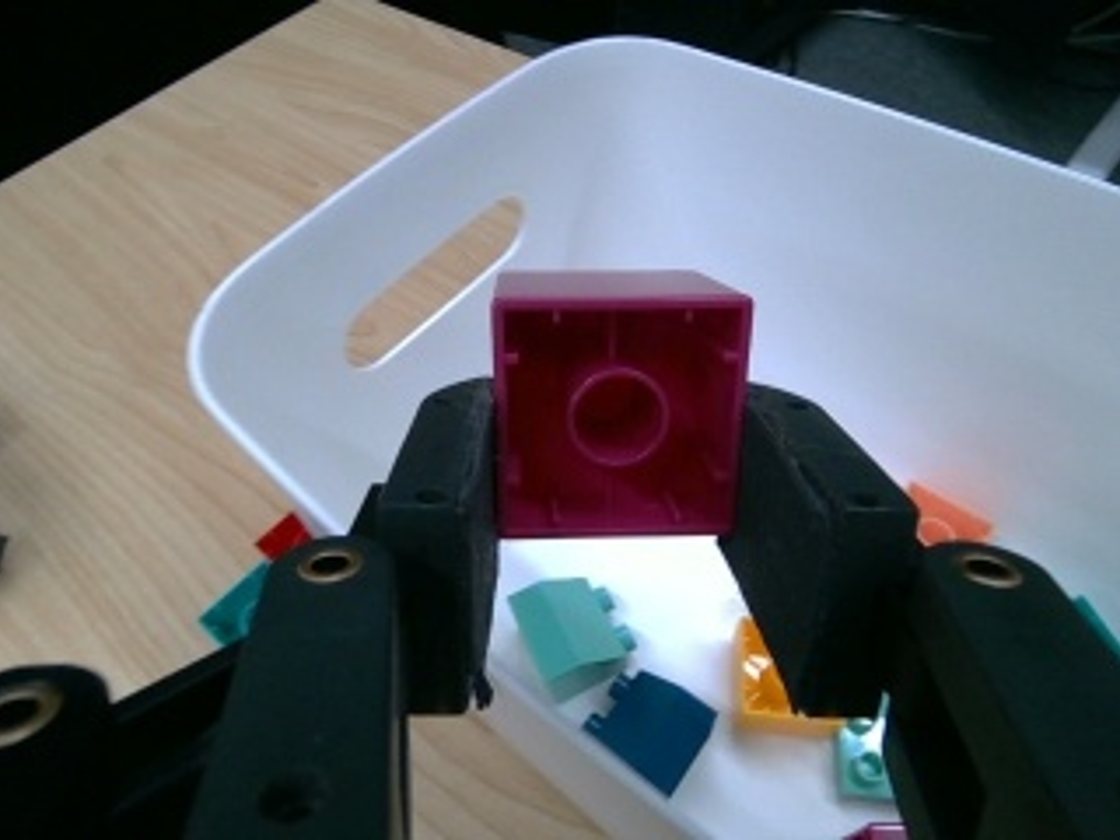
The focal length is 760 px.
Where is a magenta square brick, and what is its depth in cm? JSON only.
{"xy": [617, 421], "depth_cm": 10.2}
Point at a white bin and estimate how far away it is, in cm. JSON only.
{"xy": [894, 225], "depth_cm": 22.9}
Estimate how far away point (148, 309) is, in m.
0.40
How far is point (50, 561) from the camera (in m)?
0.32
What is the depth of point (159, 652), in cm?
29.0
